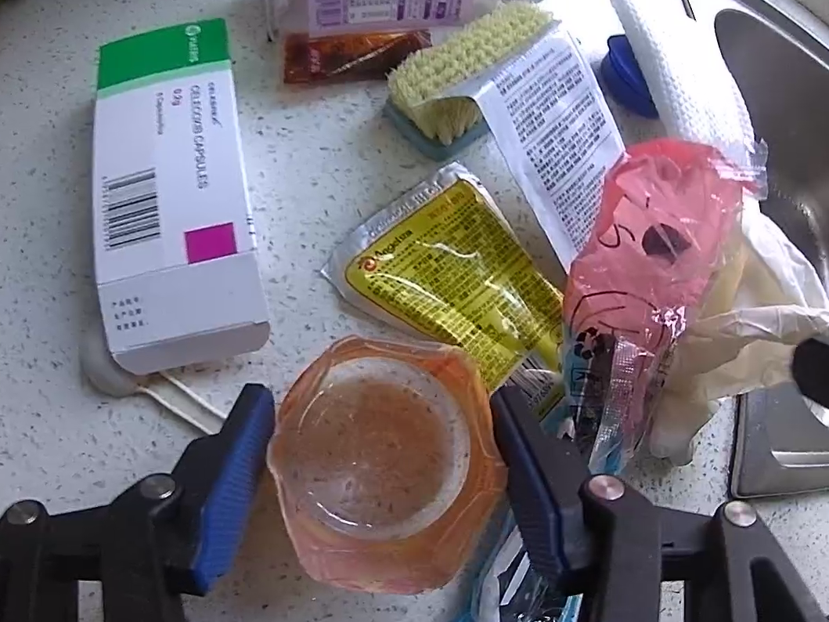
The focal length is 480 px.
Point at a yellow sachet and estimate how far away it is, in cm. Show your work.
Pixel: (444, 276)
Edge pixels: (386, 207), (509, 375)
Size in pixels = sqrt((509 - 386)^2 + (375 - 207)^2) = 208 px
Physical size: about 7.3 cm
Depth = focal length * physical size / size in pixels = 480 * 7.3 / 208 = 16.8 cm
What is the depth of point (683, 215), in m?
0.11
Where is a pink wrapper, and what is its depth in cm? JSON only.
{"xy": [643, 252], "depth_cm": 12.8}
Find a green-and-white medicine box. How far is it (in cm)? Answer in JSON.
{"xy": [171, 211], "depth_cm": 14.3}
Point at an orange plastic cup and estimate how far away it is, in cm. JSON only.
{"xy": [383, 451], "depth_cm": 10.5}
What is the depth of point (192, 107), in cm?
15.5
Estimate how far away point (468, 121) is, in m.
0.17
